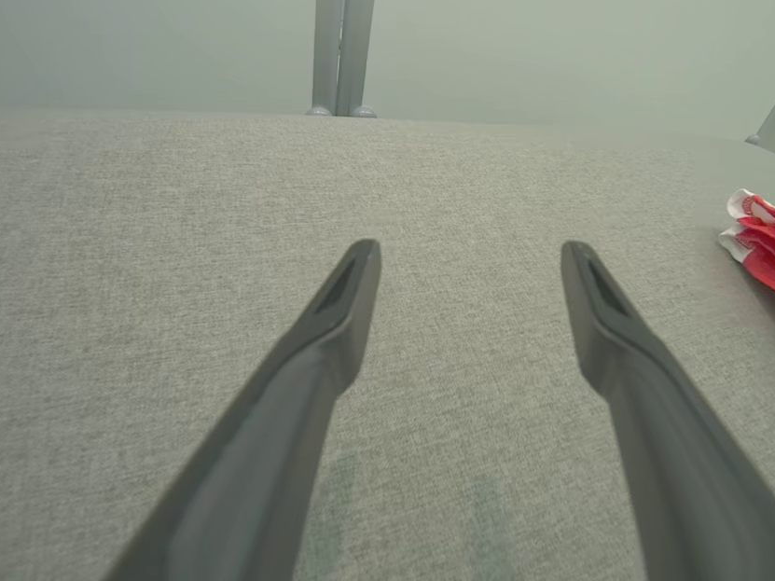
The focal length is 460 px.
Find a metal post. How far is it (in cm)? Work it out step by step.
Pixel: (343, 12)
Endpoints: (315, 10), (372, 13)
Size in pixels = sqrt((372 - 315)**2 + (13 - 10)**2) = 57 px
Actual size ~ 7.3 cm
Depth = focal length * actual size / size in pixels = 460 * 7.3 / 57 = 58.9 cm
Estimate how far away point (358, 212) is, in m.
0.251
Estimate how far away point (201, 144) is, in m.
0.280
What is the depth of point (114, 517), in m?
0.121
